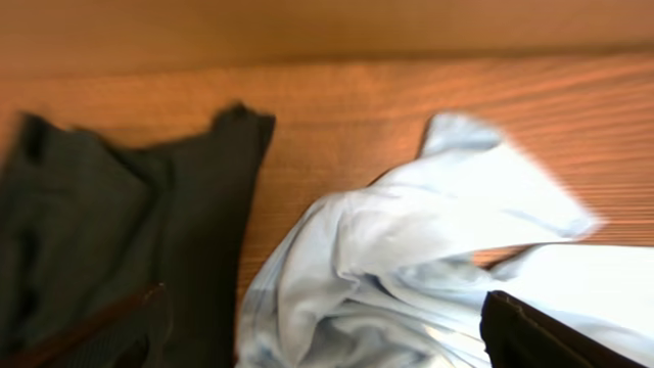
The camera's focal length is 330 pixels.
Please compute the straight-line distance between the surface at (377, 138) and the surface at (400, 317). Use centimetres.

12.4

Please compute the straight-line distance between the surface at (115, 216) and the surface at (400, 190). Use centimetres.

19.5

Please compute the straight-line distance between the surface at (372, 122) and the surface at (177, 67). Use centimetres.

16.1

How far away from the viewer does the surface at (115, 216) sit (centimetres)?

22.8

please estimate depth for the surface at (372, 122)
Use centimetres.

24.5

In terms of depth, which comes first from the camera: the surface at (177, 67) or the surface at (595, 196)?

surface at (595, 196)

